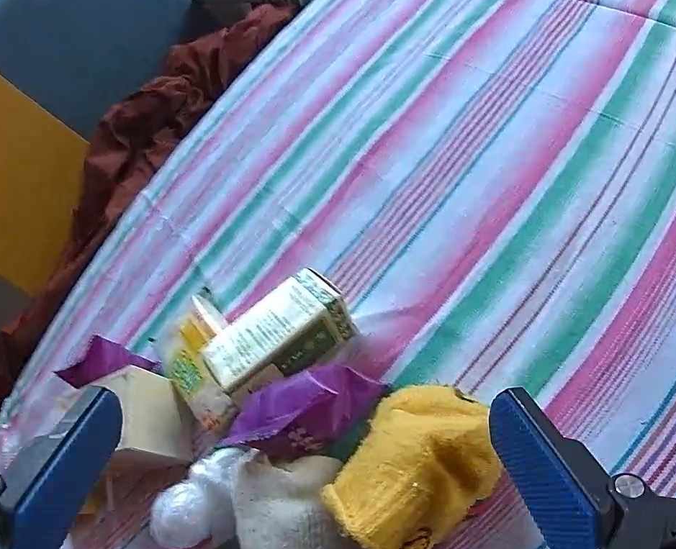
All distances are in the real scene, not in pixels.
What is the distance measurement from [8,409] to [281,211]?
0.437m

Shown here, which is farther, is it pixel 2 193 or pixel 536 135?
pixel 2 193

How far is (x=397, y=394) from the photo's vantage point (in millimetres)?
153

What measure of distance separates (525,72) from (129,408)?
0.304 metres

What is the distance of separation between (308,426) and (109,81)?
0.860 meters

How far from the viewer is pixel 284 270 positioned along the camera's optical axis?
270 millimetres

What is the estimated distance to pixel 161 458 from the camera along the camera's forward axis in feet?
0.755

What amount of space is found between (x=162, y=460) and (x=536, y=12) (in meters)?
0.382

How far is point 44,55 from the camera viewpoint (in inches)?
25.99

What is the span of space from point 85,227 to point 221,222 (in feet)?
1.096

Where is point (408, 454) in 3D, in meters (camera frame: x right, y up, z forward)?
(0.022, -0.054, 0.124)

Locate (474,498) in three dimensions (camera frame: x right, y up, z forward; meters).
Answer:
(0.047, -0.076, 0.131)

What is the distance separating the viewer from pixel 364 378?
0.190 metres

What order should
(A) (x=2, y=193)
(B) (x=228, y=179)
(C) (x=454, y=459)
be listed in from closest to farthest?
1. (C) (x=454, y=459)
2. (B) (x=228, y=179)
3. (A) (x=2, y=193)

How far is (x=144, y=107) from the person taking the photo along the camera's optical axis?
536 mm

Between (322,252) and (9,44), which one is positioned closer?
(322,252)

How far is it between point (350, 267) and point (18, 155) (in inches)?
33.10

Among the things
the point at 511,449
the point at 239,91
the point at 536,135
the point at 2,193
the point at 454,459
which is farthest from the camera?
the point at 2,193

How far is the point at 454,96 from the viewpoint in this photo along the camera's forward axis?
256 millimetres

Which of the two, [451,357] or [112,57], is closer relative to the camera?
[451,357]

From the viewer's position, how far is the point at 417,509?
0.117 meters

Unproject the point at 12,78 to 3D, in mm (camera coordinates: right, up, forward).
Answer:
(-648, 393, 648)

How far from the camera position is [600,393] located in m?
0.148
